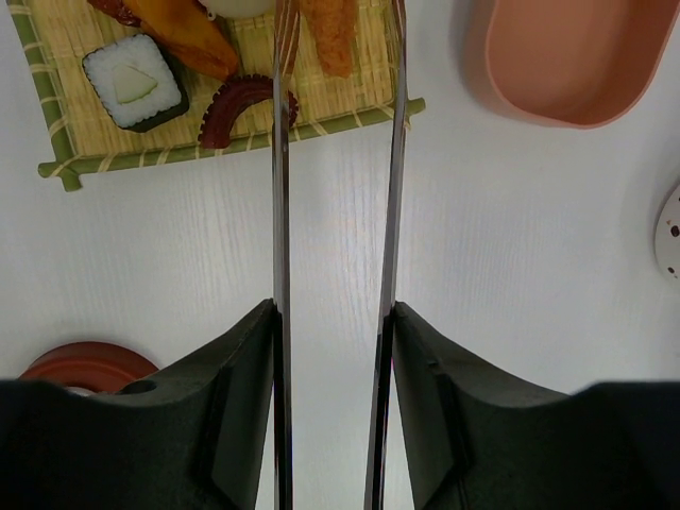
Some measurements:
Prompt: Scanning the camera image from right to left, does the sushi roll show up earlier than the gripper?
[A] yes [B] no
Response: B

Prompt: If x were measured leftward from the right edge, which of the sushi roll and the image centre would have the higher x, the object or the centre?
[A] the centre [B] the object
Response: B

